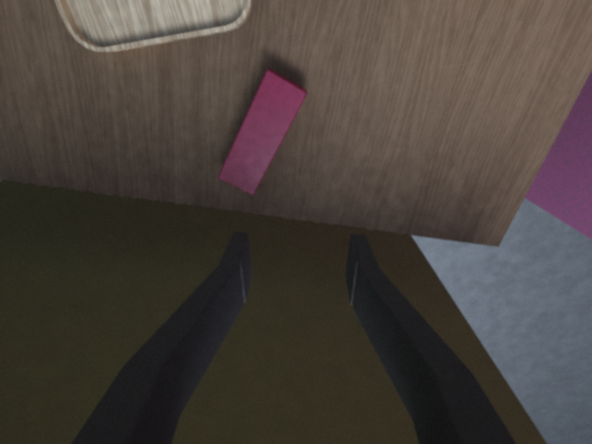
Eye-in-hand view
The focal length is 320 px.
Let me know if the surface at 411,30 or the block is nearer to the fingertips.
block

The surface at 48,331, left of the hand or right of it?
left

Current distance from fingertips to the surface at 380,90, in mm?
293

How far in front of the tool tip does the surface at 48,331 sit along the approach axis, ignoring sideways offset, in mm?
139

